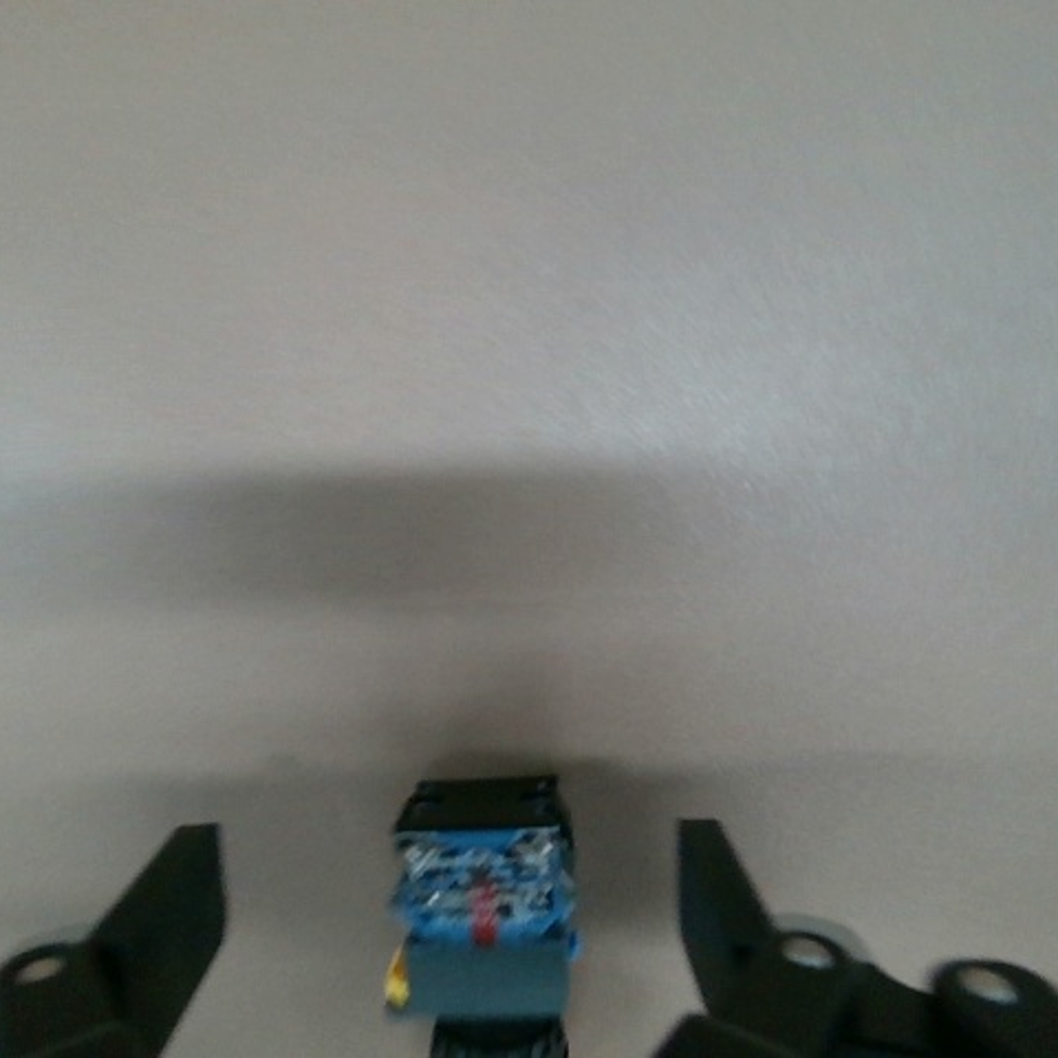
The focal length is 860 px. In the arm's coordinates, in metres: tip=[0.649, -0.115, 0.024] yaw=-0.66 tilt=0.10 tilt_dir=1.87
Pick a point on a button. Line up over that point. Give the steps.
Button: at (481, 904)
Going straight down, the gripper lands at: (449, 842)
Offset right in the picture ≈ 0.006 m
Offset up in the picture ≈ -0.011 m
Picture right, in the arm's axes = (cos(yaw), sin(yaw)) = (cos(-0.66), sin(-0.66)) = (0.790, -0.613)
Picture up, in the arm's axes = (-sin(yaw), cos(yaw)) = (0.613, 0.790)
Move = offset right × picture right + offset up × picture up = 0.006 × (0.790, -0.613) + (-0.011) × (0.613, 0.790) = (-0.002, -0.012) m
Target = tip + move = (0.649, -0.115) + (-0.002, -0.012) = (0.647, -0.127) m
Length of the move = √((-0.002)² + (-0.012)²) = 0.012 m
Lined up already (within 0.02 m)? 0.012 < 0.02, so yes
